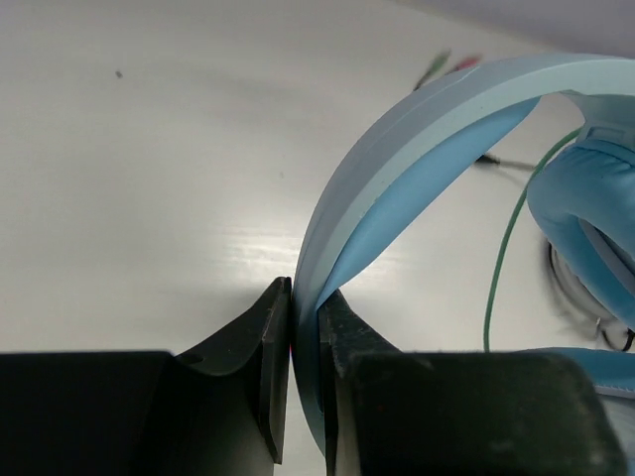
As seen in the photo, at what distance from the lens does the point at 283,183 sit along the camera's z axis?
1.164 ft

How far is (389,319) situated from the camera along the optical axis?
358mm

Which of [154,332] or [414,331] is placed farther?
[414,331]

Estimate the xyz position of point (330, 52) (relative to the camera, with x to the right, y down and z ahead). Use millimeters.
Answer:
(11, -202, 408)

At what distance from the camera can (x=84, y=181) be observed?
0.30m

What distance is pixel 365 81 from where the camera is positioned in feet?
1.36

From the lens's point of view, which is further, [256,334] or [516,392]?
[256,334]

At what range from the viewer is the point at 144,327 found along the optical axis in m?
0.29

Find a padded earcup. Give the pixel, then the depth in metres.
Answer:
(585, 218), 0.151 metres

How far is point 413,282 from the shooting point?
37.5 centimetres

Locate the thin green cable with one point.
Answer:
(504, 248)

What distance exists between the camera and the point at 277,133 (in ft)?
1.20

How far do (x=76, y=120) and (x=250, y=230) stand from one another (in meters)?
0.16

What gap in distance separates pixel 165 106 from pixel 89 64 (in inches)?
2.67

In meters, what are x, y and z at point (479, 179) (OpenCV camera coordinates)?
(0.178, -0.071, 0.433)

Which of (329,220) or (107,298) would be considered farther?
(107,298)

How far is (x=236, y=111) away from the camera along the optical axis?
0.36 m

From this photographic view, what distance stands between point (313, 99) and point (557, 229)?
277 mm

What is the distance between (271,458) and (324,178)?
0.30 meters
